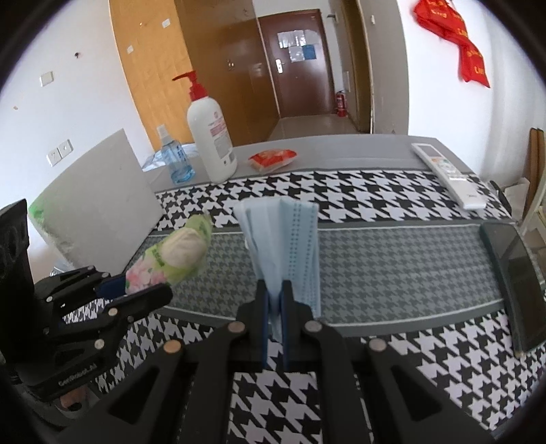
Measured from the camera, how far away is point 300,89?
116.68 inches

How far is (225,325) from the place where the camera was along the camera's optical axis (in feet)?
0.259

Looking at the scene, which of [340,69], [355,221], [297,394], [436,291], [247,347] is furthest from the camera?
[340,69]

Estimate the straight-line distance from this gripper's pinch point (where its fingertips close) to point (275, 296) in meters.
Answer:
0.020

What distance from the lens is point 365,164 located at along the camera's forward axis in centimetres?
29.9

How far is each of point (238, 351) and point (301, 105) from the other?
3.873 meters

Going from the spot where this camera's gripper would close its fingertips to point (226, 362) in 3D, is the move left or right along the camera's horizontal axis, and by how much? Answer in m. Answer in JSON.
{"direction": "left", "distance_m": 0.017}

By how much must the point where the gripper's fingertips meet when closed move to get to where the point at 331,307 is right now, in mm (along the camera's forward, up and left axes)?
(26, -23, -45)

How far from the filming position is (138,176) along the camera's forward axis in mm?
252

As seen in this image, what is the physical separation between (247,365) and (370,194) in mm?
244

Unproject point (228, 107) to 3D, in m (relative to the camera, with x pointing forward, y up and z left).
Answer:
(1.507, 1.051, 0.377)

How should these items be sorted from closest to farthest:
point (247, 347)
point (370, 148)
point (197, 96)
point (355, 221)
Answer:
point (247, 347)
point (355, 221)
point (197, 96)
point (370, 148)

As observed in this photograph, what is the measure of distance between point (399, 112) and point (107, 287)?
1524 millimetres

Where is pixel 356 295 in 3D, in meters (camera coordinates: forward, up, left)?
(0.157, -0.052, -0.068)

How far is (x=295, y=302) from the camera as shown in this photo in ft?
0.322

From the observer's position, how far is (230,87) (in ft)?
4.891

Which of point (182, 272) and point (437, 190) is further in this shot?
point (437, 190)

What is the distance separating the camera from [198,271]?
164mm

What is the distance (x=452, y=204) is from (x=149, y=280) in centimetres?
34.2

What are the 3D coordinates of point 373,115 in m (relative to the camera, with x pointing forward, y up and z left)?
(1.571, 1.097, -0.939)

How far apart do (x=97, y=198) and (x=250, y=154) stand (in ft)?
0.986

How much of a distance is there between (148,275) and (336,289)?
14.9 centimetres

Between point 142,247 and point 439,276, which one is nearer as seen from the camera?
point 439,276

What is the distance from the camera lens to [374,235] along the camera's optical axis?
19.7 centimetres

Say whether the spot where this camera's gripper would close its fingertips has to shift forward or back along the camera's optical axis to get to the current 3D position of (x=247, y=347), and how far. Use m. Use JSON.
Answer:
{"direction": "back", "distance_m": 0.058}

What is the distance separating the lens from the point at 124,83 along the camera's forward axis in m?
0.963

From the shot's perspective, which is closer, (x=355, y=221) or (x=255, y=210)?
(x=255, y=210)
